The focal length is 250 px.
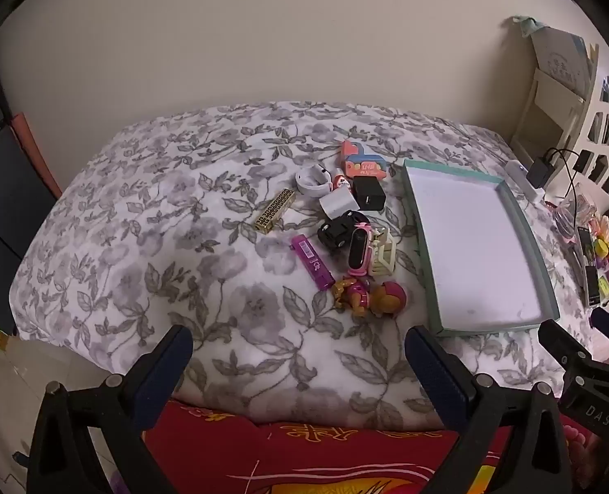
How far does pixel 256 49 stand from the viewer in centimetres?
50.9

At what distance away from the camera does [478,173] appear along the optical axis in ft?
1.25

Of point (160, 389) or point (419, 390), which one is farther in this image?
point (419, 390)

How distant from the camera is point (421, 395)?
8.23 inches

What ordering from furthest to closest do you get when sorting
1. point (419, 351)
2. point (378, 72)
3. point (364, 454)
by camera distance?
1. point (378, 72)
2. point (364, 454)
3. point (419, 351)

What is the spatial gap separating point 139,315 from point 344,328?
10.22 inches

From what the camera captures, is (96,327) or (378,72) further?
(378,72)

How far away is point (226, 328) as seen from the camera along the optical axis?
264 millimetres

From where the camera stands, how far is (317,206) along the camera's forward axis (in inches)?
14.57

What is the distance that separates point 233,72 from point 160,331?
26.30 inches

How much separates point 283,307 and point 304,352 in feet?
0.19

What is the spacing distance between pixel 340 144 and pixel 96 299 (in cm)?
51.8

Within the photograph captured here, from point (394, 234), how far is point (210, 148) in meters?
0.41

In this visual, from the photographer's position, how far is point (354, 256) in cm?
27.0

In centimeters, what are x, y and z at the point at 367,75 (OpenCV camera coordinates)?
(17.1, -45.6, 54.0)

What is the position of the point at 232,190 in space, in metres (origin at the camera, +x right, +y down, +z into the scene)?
(-0.118, -0.095, 0.399)

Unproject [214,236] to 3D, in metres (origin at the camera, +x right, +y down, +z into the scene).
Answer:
(-0.128, -0.015, 0.342)

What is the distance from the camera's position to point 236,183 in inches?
16.11

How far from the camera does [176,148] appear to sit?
1.662 ft

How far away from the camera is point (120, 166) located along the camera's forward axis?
0.49 metres

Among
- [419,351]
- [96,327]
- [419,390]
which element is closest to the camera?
[419,351]

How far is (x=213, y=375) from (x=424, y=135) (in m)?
0.61

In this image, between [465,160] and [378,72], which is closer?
[465,160]
